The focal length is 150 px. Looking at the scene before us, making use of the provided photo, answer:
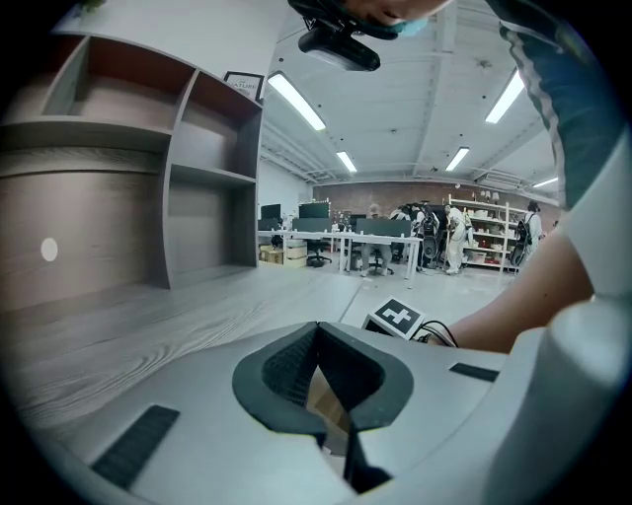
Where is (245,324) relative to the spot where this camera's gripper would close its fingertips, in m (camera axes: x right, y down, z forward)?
(-0.105, 0.050, 0.077)

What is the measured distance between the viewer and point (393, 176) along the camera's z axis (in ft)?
14.212

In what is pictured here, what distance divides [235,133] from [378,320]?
709mm

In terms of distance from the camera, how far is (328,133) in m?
2.763

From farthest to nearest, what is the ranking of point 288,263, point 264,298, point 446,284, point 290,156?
point 290,156
point 288,263
point 446,284
point 264,298

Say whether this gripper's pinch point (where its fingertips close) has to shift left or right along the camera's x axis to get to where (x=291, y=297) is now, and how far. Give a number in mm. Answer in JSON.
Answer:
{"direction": "left", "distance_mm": 53}

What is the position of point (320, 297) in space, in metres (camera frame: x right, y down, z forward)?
(0.011, 0.092, 0.288)

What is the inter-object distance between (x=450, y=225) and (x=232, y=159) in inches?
203.98

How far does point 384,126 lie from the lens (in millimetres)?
2299

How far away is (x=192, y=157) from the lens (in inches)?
13.27

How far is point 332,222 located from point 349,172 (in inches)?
118.77

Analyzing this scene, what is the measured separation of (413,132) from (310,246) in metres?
3.439

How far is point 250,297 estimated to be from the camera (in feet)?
0.877

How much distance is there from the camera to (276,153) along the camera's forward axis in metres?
3.521

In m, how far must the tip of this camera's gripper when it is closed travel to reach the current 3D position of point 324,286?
0.234

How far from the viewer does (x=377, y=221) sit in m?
2.167

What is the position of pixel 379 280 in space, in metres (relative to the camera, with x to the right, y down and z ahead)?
(1.144, 0.522, 2.481)

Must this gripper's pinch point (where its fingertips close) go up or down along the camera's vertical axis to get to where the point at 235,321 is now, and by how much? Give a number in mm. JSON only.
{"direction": "down", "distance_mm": 49}

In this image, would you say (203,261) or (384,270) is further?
(384,270)

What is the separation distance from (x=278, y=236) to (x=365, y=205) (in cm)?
307.8

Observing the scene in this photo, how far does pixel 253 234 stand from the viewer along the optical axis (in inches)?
18.21

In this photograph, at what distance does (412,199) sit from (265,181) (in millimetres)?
4577

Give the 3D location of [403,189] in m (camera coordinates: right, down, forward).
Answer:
(2.913, -2.017, 4.291)

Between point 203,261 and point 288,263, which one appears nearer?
point 203,261

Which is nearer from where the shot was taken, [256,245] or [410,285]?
[256,245]

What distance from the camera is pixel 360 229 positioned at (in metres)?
2.311

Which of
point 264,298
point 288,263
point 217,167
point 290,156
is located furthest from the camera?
point 290,156
